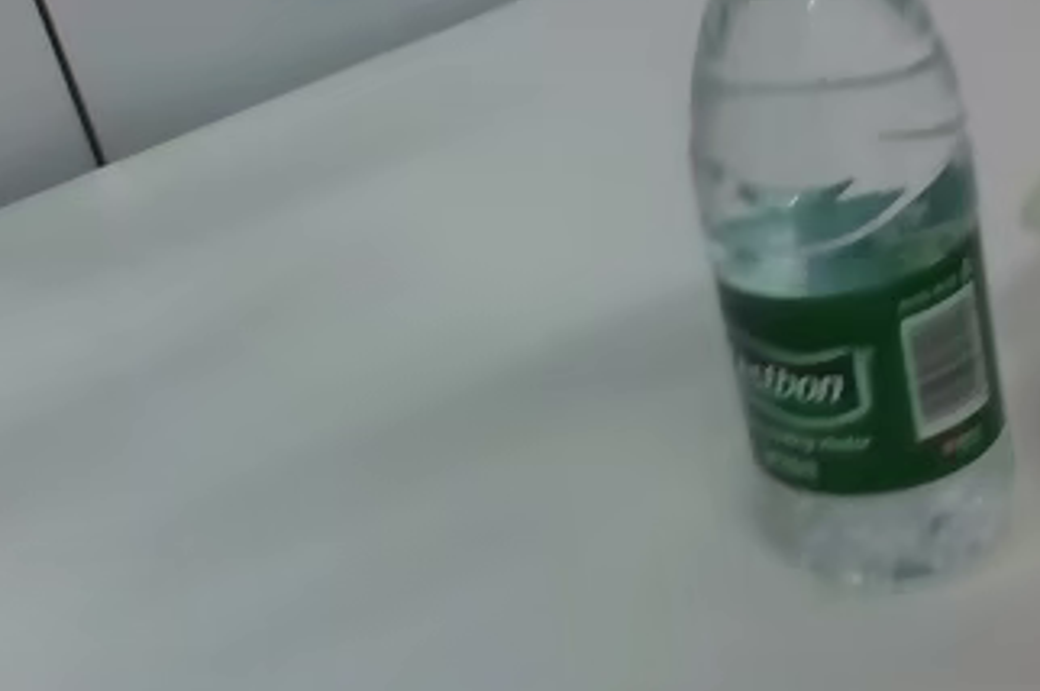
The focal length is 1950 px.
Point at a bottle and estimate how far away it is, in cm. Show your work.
Position in the image: (834, 156)
Edge pixels: (701, 217), (970, 163)
Apparent size = √((970 − 701)² + (217 − 163)²) = 274 px
Actual size ≈ 5.8 cm
Depth = focal length × actual size / apparent size = 1950 × 5.8 / 274 = 41.3 cm
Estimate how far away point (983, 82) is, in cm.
68.9
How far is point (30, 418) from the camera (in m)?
0.68
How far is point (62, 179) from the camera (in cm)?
89.4
